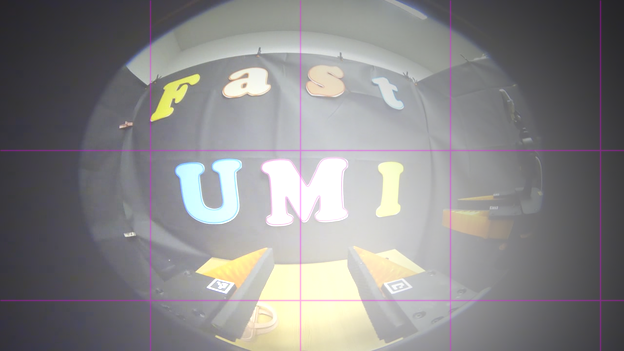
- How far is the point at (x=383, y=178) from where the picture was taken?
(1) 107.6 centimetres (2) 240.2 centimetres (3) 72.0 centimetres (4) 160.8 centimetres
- (3) 72.0 centimetres
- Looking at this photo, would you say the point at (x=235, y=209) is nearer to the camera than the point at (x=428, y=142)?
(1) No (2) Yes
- (2) Yes
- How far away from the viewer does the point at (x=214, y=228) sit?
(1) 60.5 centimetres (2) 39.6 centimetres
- (1) 60.5 centimetres
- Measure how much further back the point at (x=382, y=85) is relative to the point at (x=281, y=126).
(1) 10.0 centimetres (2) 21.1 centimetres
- (1) 10.0 centimetres
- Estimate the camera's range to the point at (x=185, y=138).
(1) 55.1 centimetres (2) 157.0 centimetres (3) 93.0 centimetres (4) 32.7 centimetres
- (1) 55.1 centimetres
